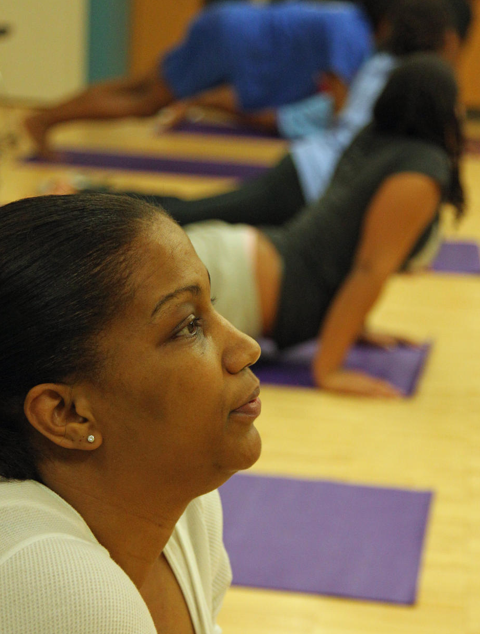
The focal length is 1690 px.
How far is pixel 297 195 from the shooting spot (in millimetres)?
5305

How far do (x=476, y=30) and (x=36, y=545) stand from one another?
13493 mm

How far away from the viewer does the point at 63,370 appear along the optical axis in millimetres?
1227

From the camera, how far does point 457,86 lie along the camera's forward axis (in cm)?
447

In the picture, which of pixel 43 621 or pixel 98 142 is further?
pixel 98 142

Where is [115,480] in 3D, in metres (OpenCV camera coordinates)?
(-0.10, 0.13, 1.33)

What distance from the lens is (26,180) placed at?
865 cm

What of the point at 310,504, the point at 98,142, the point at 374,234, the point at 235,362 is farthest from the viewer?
the point at 98,142

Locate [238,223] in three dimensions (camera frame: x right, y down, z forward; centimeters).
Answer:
(-1, -28, 515)

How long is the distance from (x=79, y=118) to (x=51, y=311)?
8.29m

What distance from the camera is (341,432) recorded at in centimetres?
415

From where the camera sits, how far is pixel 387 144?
4.59m

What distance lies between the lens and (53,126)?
9654 millimetres

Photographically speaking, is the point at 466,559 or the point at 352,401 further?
the point at 352,401

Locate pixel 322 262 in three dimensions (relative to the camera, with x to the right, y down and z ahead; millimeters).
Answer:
(224, -148, 4606)

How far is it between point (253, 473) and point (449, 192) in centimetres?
119

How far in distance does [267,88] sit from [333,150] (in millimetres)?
4829

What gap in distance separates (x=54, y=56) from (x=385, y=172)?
165 inches

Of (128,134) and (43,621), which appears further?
(128,134)

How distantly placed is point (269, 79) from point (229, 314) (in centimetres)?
582

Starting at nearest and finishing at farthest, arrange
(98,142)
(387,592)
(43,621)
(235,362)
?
(43,621), (235,362), (387,592), (98,142)

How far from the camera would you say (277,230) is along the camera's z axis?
4857mm

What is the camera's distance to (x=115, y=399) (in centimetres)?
127
